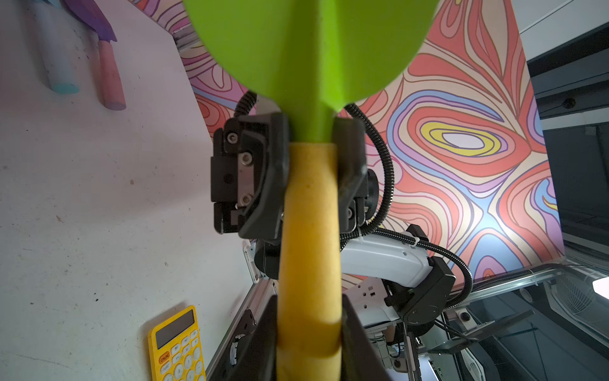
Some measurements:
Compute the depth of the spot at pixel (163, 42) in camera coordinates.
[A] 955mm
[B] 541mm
[B] 541mm
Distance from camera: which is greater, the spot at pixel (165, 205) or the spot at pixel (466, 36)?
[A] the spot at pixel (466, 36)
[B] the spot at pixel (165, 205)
[A] the spot at pixel (466, 36)
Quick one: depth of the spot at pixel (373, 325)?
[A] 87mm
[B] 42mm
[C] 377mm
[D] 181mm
[C] 377mm
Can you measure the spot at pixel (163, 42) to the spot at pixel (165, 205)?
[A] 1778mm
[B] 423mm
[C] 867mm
[B] 423mm
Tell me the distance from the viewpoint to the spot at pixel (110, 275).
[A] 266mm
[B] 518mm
[A] 266mm
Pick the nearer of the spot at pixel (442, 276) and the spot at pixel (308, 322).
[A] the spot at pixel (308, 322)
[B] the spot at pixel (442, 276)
[A] the spot at pixel (308, 322)
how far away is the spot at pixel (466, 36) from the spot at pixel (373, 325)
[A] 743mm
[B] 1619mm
[A] 743mm
